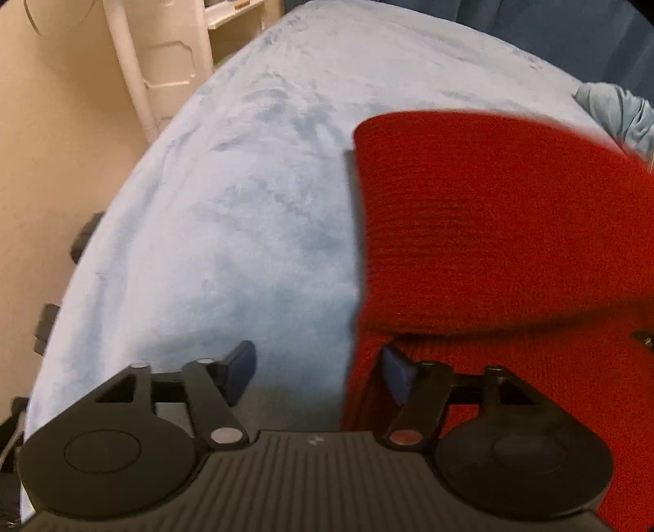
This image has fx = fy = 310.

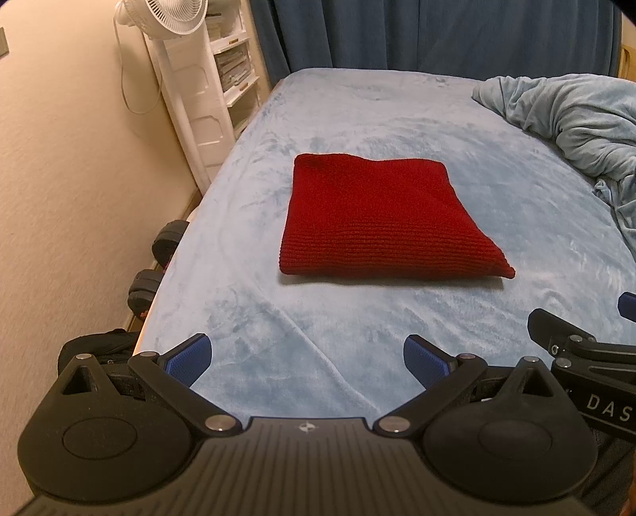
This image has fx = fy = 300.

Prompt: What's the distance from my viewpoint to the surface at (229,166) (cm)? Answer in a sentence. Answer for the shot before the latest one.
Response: I'd say 22.5cm.

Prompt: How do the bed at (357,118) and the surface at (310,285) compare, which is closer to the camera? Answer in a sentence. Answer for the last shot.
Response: The surface at (310,285) is closest.

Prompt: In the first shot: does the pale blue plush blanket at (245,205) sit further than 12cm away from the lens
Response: yes

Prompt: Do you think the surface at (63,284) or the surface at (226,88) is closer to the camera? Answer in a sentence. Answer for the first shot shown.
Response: The closer one is the surface at (226,88).

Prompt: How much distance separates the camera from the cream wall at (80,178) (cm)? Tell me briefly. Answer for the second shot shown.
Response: Roughly 62.8cm from the viewpoint.

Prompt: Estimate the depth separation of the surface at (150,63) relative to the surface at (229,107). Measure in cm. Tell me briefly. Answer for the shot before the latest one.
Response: 26.9cm, approximately.

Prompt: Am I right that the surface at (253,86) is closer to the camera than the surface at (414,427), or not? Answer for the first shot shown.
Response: no

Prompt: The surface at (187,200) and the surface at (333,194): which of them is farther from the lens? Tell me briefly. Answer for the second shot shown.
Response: The surface at (187,200).

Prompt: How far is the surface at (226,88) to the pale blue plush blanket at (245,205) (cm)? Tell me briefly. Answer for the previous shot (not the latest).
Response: ~19.8cm

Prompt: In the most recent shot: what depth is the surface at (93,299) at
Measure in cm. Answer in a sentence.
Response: I'd say 70.2cm.

